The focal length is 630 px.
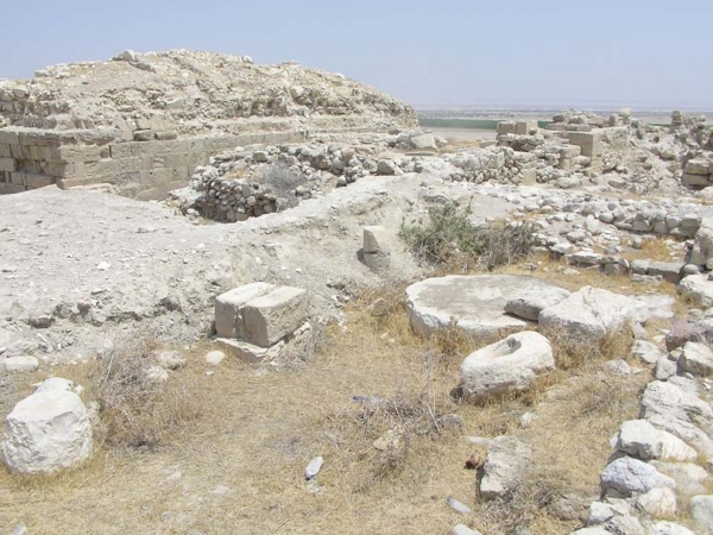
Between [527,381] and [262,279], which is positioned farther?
[262,279]

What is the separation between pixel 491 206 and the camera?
9.02 metres

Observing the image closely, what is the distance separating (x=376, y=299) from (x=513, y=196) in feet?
11.4

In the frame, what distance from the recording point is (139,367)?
4941 millimetres

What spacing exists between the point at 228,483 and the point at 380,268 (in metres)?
4.00

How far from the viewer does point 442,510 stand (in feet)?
11.7

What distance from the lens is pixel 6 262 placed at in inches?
248

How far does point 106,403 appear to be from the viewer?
4571mm

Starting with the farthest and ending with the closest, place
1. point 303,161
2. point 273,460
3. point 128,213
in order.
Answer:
point 303,161 > point 128,213 > point 273,460

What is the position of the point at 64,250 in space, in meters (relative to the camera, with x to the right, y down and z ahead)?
(-3.17, -0.19, 6.73)

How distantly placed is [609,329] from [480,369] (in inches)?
50.3

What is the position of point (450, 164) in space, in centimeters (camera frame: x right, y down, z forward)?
(159, -173, 1057)

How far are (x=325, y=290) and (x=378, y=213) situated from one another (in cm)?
198

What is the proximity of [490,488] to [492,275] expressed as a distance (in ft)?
11.9

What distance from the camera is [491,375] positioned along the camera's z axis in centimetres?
464

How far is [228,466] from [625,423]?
2481 millimetres

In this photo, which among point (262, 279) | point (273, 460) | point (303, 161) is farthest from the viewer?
point (303, 161)

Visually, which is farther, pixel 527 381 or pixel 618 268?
pixel 618 268

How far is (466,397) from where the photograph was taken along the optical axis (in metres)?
4.73

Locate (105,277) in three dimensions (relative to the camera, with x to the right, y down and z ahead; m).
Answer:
(-2.46, 0.10, 6.08)

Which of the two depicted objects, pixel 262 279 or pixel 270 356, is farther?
pixel 262 279

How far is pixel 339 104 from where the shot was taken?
18540 mm

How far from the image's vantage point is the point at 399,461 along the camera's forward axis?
3.93m
